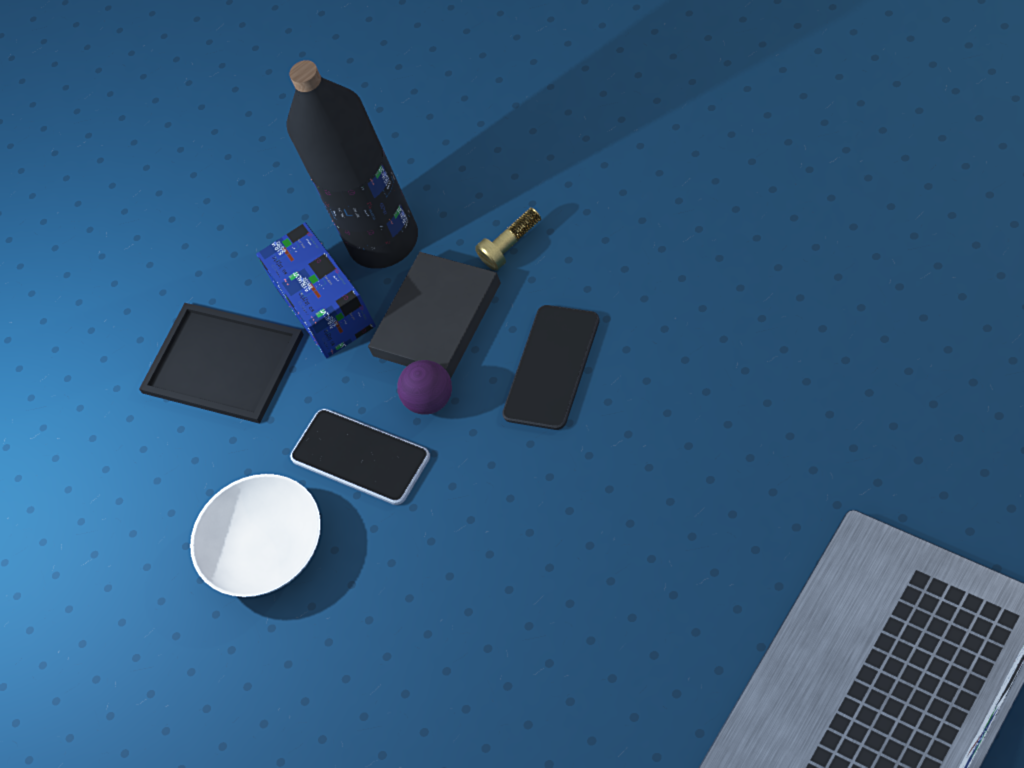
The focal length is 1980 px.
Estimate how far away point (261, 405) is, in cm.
226.1
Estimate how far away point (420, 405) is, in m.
2.178
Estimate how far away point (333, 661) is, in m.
2.085
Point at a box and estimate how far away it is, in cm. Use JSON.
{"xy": [435, 313], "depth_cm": 225.8}
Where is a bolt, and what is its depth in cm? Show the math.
Pixel: (506, 240)
Opposite edges: (483, 261), (534, 210)
Size in the image = sqrt((534 - 483)^2 + (261 - 210)^2) = 72 px
Actual size: about 8.8 cm
Distance from the camera = focal length * actual size / size in the image = 1980 * 8.8 / 72 = 242.0 cm
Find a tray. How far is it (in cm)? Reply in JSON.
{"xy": [222, 362], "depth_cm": 231.4}
